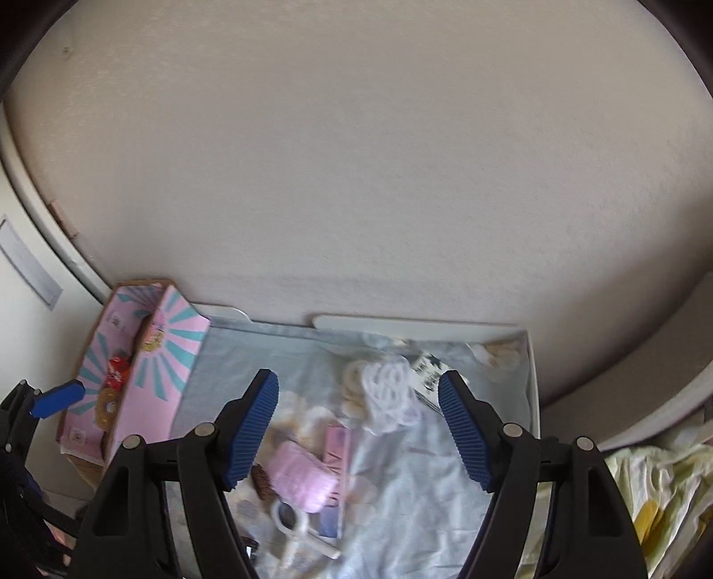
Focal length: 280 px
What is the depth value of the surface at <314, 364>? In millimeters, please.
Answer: approximately 313mm
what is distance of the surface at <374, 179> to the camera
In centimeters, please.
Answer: approximately 17.0cm
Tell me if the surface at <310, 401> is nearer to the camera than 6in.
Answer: no
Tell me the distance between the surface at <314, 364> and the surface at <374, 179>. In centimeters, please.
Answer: approximately 22.0cm
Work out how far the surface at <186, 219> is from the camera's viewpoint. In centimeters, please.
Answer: approximately 22.8cm
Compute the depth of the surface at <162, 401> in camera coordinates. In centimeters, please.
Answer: approximately 27.4cm
